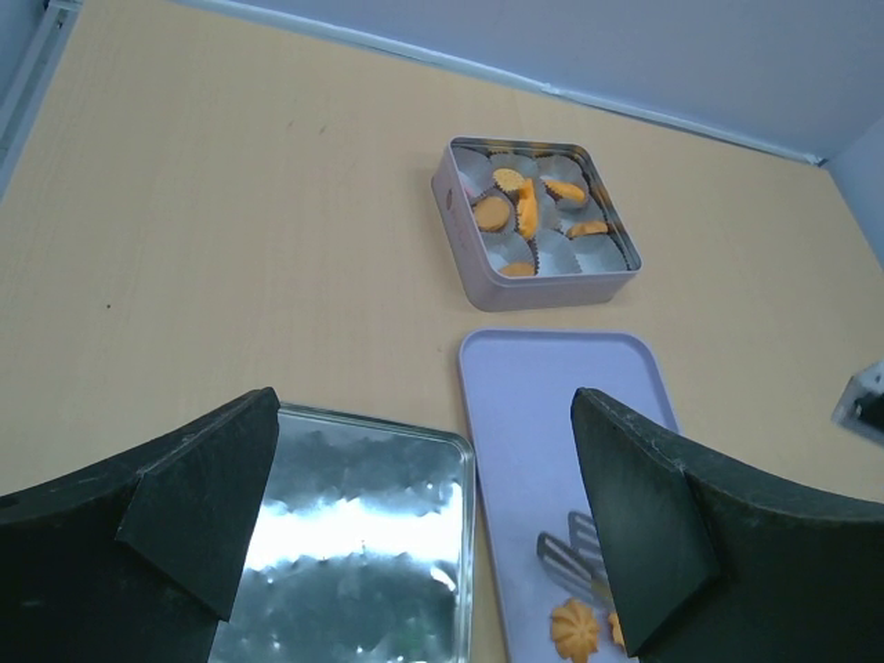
From the camera's view, which way, right or left, would the orange flower cookie at pixel 575,629 need to slide to meet the gripper?
Left
Which side of the orange flower cookie at pixel 575,629 is its far side from the gripper, right or left, as the camera sees it?
Right
